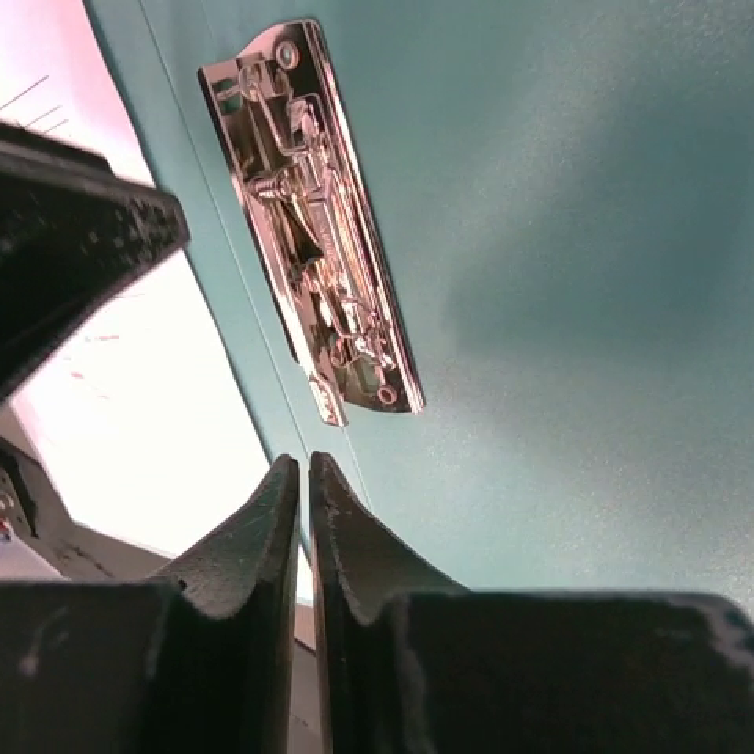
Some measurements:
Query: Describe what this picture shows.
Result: A shiny metal clip mechanism is on a teal surface beside white paper, with dark gripper jaws at the bottom and another dark, pointed object at the left.
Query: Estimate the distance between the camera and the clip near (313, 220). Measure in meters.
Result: 0.15 meters
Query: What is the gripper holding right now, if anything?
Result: Nothing; its jaws look empty
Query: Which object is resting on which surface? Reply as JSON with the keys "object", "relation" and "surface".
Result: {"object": "shiny metal clip mechanism", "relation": "on", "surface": "teal surface"}
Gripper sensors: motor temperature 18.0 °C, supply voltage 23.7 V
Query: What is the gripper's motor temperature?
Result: 18.0 °C
